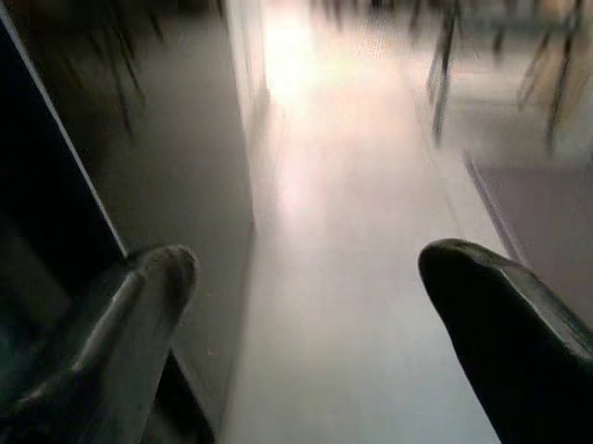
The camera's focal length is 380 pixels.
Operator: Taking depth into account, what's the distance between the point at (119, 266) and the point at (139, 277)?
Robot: About 0.7 cm
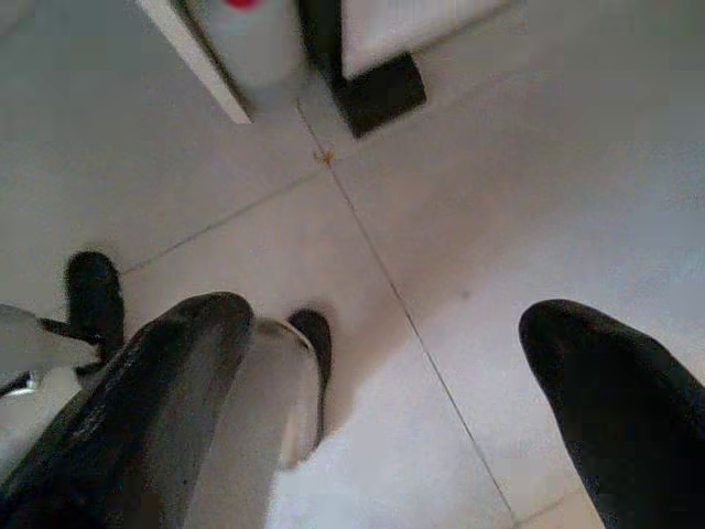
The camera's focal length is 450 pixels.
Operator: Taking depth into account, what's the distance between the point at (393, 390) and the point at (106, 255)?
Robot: About 43.9 cm
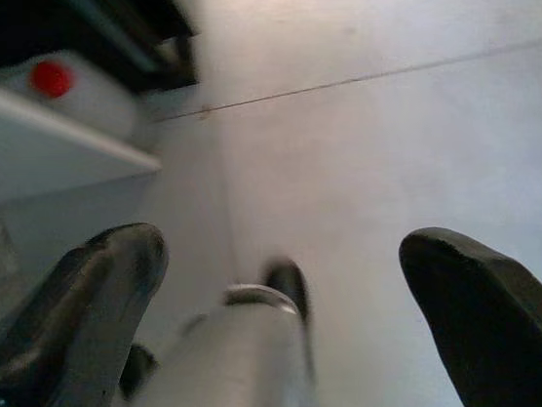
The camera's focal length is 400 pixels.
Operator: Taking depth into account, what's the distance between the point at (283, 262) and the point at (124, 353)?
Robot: About 56.4 cm
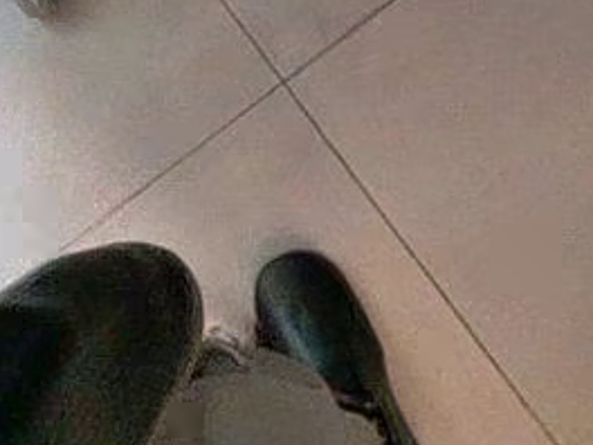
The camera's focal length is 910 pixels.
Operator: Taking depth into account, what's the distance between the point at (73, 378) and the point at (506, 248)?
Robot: About 58.4 cm
